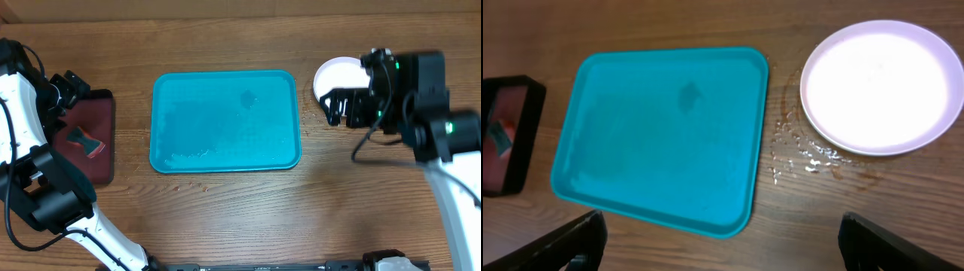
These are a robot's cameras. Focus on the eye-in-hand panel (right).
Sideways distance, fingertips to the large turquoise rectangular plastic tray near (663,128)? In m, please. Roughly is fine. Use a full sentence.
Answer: The off-center distance of the large turquoise rectangular plastic tray near (663,128) from the gripper centerline is 0.11m to the left.
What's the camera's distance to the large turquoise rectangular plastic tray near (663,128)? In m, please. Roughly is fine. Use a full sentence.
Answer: The large turquoise rectangular plastic tray near (663,128) sits 0.44m from the camera.
